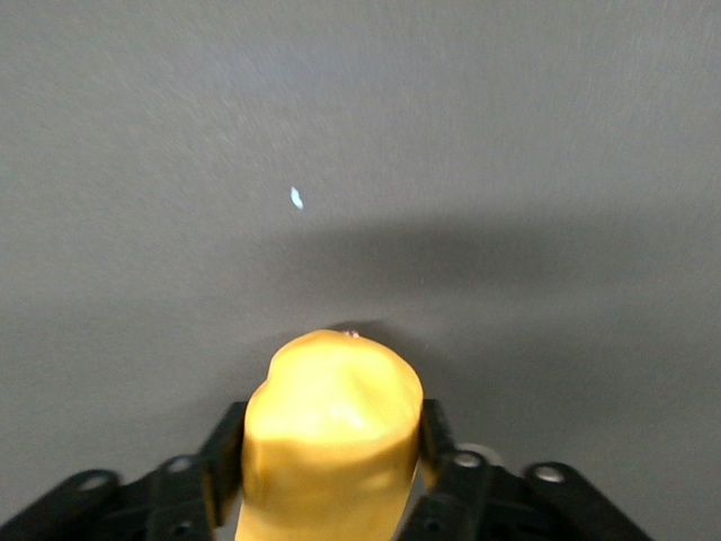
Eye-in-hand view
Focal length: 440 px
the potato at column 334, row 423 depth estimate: 0.128 meters.
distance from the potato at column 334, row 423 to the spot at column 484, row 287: 0.081 meters.
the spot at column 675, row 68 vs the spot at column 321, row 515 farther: The spot at column 675, row 68.
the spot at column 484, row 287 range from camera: 0.171 meters.
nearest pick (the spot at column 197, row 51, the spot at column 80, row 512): The spot at column 80, row 512.
